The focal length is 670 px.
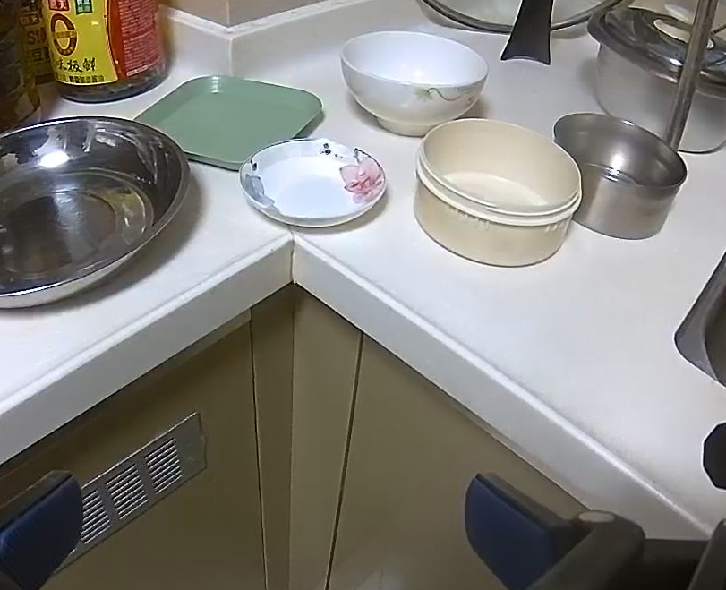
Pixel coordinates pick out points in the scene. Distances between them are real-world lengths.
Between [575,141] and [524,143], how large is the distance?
6.5 centimetres

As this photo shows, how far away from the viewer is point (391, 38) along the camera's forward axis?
1.908ft

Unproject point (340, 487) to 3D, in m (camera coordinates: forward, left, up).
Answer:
(0.626, 0.019, -0.187)

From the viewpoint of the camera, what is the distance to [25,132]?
469 mm

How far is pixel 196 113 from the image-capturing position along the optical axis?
556 millimetres

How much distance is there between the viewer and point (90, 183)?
0.464 meters

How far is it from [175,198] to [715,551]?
1.272 ft

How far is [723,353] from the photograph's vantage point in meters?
0.451

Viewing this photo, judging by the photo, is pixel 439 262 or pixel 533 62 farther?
pixel 533 62

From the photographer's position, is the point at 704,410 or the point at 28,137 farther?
the point at 28,137

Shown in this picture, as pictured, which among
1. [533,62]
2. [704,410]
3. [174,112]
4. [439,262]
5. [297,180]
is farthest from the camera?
[533,62]

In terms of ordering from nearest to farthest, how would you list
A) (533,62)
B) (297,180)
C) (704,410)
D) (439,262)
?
(704,410)
(439,262)
(297,180)
(533,62)

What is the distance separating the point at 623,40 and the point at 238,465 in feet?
1.796

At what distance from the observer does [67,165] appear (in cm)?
47.2

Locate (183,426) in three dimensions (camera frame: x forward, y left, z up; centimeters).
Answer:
(49.5, 13.8, -10.2)

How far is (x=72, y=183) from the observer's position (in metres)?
0.464

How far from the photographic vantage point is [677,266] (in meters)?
0.467

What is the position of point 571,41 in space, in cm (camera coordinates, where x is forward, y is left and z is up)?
(79.9, -28.1, 33.1)

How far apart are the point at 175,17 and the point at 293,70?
0.132 meters

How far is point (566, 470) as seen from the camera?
14.44 inches

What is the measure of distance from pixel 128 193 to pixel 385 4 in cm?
41.3

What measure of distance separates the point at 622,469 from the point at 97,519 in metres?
0.384

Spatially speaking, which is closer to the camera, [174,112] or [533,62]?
[174,112]
